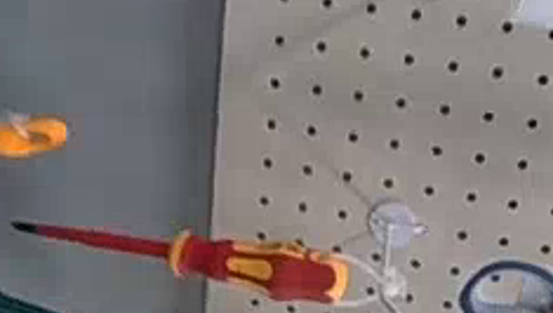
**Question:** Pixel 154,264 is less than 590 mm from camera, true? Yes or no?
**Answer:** Yes

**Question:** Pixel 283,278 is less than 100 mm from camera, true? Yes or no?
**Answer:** No

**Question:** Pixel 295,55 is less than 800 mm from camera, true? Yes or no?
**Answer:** Yes

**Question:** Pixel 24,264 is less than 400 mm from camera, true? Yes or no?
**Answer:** No

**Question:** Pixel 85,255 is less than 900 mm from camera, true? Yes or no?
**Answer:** Yes

